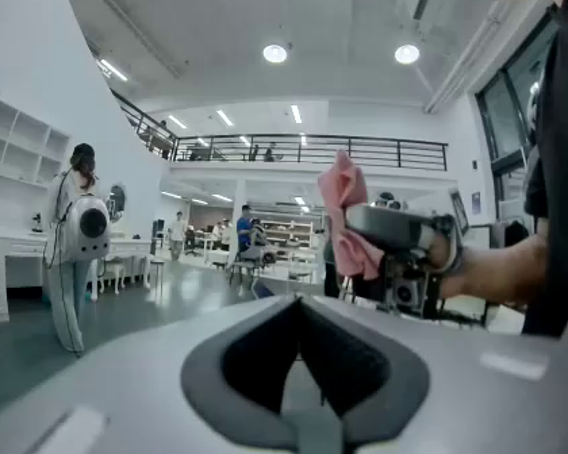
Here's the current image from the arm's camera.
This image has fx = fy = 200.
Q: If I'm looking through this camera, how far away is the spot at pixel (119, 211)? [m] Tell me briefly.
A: Depth: 2.69 m.
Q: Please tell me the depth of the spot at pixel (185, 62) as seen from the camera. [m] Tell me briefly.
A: Approximately 4.39 m.
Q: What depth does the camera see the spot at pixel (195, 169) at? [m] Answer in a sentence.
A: The camera is 4.89 m from the spot at pixel (195, 169).
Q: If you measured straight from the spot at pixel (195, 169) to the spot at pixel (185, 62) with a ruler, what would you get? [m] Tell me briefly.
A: Looks like 3.32 m.
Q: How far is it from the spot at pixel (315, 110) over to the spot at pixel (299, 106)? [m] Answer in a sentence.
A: It's about 0.53 m.
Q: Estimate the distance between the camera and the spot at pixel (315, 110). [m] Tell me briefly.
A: Roughly 5.45 m.
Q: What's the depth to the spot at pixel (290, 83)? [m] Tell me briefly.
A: Roughly 4.73 m.
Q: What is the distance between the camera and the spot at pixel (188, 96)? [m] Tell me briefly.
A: 5.51 m from the camera.
